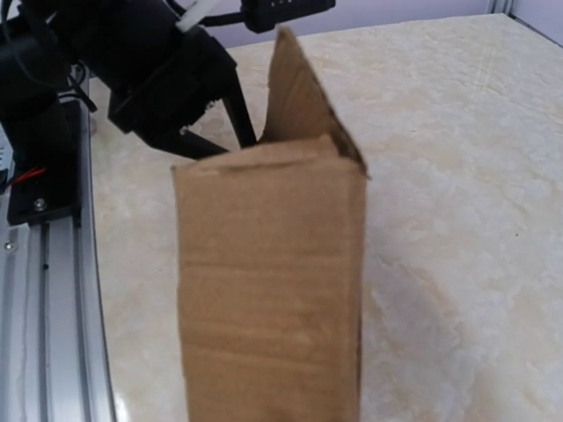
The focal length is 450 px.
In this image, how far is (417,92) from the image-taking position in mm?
515

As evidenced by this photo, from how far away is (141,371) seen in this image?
0.278 metres

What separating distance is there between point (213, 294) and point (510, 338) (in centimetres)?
25.4

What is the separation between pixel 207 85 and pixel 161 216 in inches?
7.16

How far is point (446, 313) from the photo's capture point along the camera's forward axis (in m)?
0.303

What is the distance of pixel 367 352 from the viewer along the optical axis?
0.285 m

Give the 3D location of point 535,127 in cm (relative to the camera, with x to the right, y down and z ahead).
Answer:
(29.4, -9.6, 46.4)

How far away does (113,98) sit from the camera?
0.786 feet

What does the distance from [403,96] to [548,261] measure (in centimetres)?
26.1

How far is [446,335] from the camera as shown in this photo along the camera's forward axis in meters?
0.291

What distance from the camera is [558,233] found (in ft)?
1.154

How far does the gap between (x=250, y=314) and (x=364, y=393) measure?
182 millimetres

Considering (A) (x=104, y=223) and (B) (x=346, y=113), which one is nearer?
(A) (x=104, y=223)

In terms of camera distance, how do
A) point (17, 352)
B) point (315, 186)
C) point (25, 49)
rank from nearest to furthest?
point (315, 186) < point (17, 352) < point (25, 49)

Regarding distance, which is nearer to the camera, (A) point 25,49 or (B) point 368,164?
(A) point 25,49

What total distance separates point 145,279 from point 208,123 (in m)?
0.207

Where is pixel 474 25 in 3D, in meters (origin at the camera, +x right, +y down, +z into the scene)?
(0.326, -0.308, 0.674)

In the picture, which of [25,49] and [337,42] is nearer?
[25,49]

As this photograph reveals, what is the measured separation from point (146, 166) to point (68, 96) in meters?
0.171

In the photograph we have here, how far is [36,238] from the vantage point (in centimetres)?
36.1

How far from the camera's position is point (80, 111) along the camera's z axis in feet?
1.613

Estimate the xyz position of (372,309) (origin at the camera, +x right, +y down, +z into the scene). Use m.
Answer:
(0.067, 0.069, 0.308)

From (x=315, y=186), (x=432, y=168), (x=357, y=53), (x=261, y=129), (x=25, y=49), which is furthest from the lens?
(x=357, y=53)
